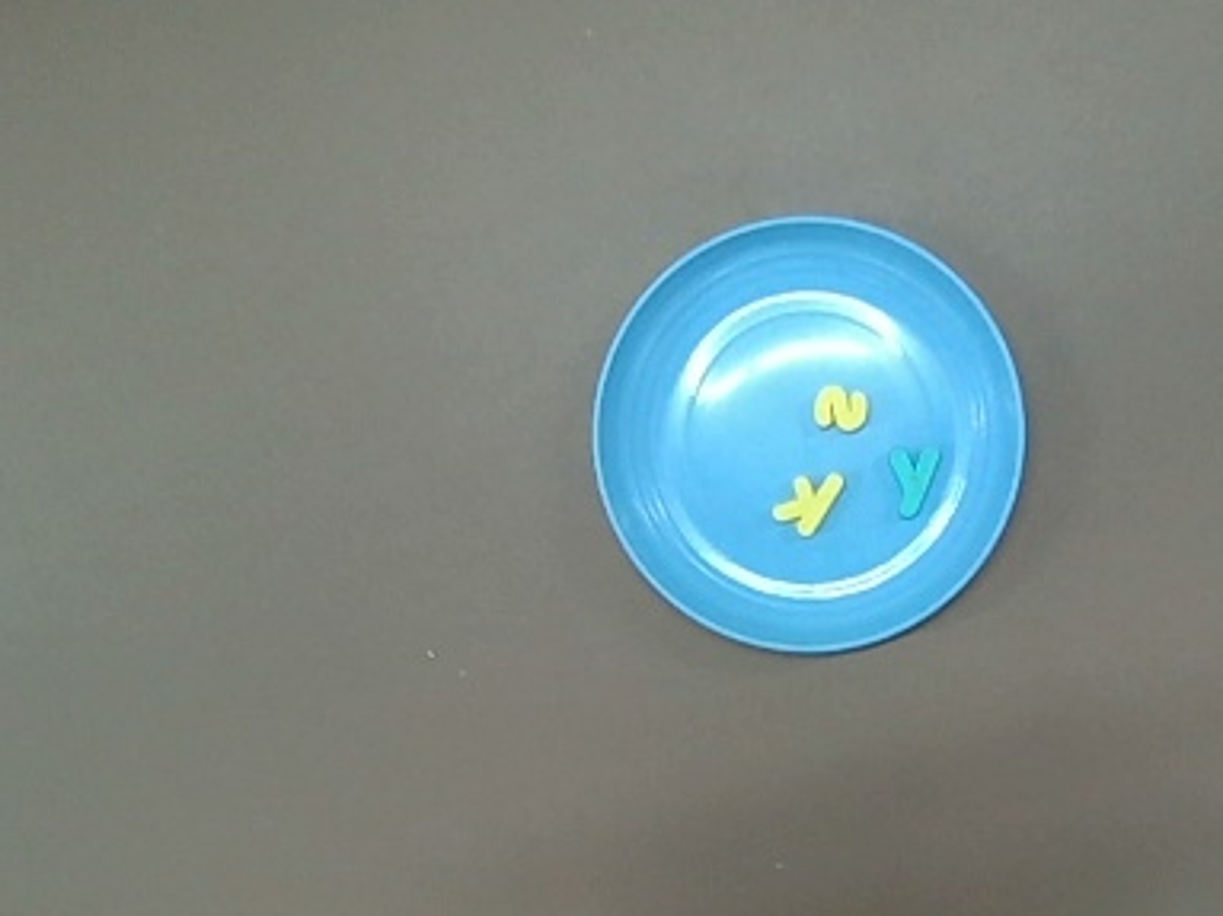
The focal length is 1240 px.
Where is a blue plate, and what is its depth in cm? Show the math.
Position in the image: (806, 438)
Edges: (809, 218), (809, 652)
Size in the image = 652 - 218 = 434 px
True size ~ 19.8 cm
Depth = focal length * true size / size in the image = 1240 * 19.8 / 434 = 56.6 cm
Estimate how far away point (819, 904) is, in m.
0.622
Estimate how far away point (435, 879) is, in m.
0.630
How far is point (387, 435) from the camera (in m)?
0.598
